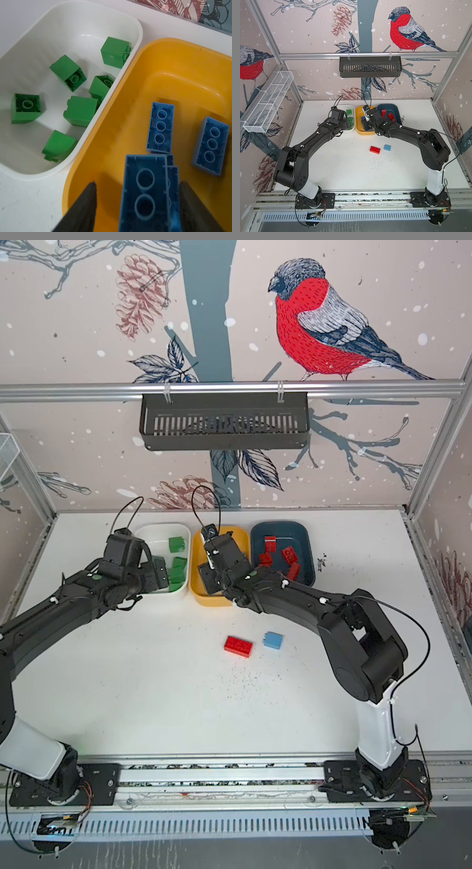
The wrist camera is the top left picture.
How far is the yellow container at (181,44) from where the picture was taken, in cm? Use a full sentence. The yellow container at (181,44) is at a depth of 21.6 centimetres.
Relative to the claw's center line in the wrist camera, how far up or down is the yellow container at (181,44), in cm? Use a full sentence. Viewed through the wrist-mounted camera, the yellow container at (181,44) is displaced vertically from the gripper's boresight by 5.6 centimetres up.
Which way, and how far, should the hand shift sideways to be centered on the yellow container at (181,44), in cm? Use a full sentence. Taken left-right from the claw, the yellow container at (181,44) is located 6.2 centimetres to the right.
